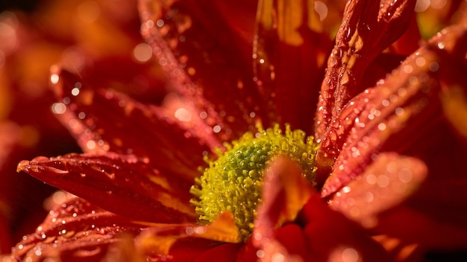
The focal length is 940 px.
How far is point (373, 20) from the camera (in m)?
0.077
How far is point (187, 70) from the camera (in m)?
0.095
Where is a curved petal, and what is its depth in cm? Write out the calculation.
Pixel: (118, 185)
Endpoints: (19, 163), (192, 208)
Apparent size = √((192 − 19)² + (208 − 163)²) = 179 px
Physical size ≈ 1.6 cm
Depth = focal length × physical size ÷ apparent size = 940 × 1.6 ÷ 179 = 8.4 cm
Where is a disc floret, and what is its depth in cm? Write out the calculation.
Pixel: (248, 173)
Endpoints: (198, 212), (303, 132)
Apparent size = √((303 − 198)² + (212 − 132)²) = 132 px
Physical size ≈ 1.2 cm
Depth = focal length × physical size ÷ apparent size = 940 × 1.2 ÷ 132 = 8.5 cm
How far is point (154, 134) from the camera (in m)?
0.094
